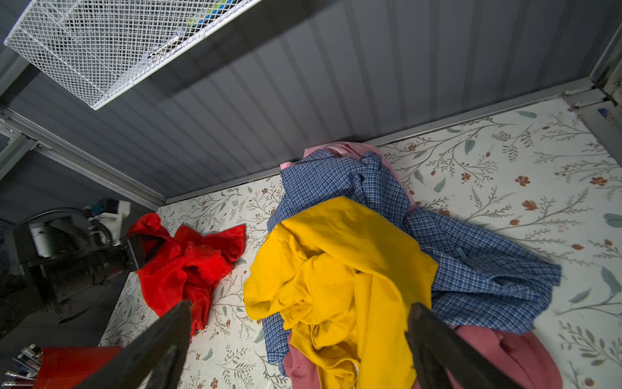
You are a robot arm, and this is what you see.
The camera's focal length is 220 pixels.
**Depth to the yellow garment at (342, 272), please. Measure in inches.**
10.5

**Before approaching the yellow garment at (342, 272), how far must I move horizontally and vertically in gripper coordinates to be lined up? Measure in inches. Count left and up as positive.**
-2.1, -4.6

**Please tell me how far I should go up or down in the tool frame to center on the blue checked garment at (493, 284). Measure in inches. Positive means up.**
-4.5

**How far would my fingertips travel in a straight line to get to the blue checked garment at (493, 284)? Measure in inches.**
10.8

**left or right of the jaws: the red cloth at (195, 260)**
left

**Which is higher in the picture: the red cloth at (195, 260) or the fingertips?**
the red cloth at (195, 260)

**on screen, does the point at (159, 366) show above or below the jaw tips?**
below

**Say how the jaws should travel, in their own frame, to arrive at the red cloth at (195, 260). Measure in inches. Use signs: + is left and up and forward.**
8.7, -9.9, 11.7

